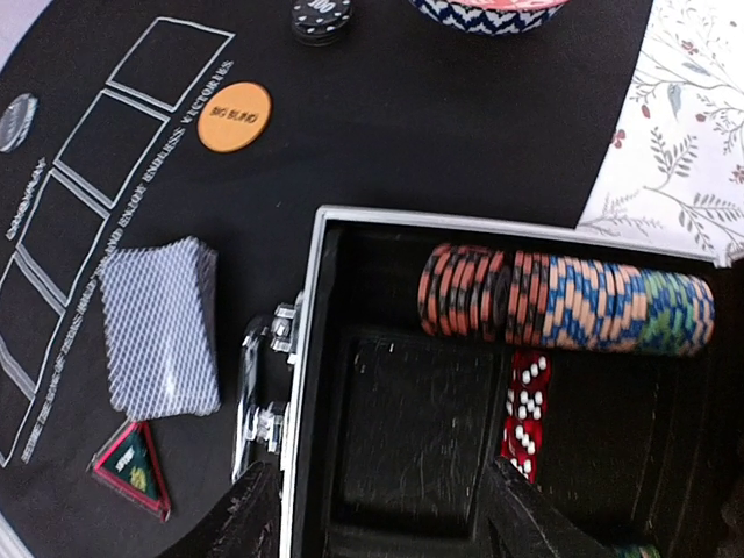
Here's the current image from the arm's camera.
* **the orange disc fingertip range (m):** 0.213
